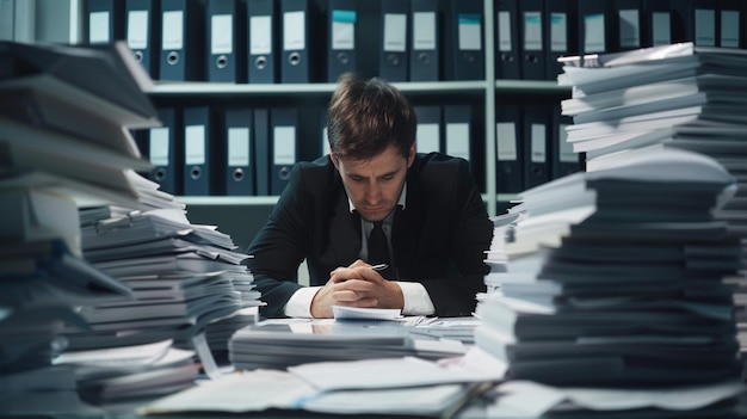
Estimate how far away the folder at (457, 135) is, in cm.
289.3
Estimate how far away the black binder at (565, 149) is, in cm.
288.5
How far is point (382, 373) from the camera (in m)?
0.707
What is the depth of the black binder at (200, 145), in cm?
295.9
